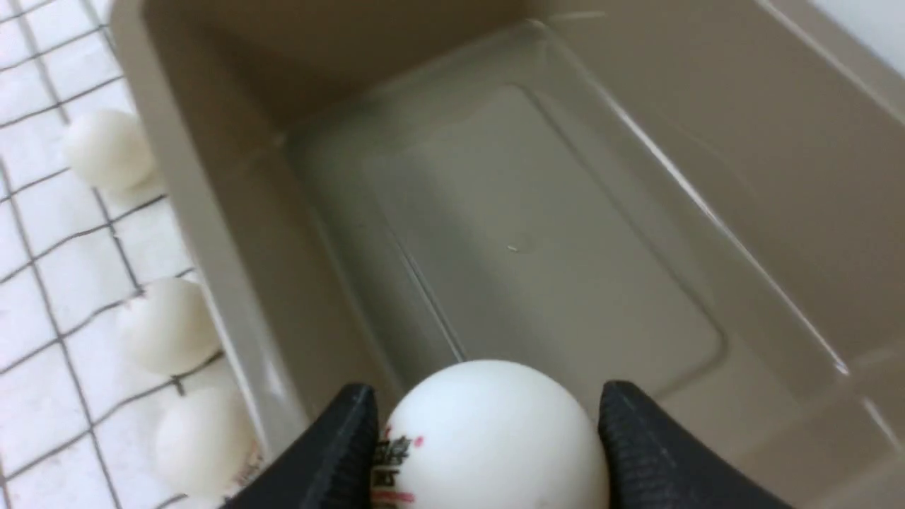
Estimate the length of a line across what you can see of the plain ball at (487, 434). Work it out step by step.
Actual size ≈ 3.4 cm
Edges: (384, 434), (596, 434)
Size in the image = 596 - 384 = 212 px
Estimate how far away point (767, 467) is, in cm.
23.6
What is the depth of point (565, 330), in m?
0.266
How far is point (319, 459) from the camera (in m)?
0.089
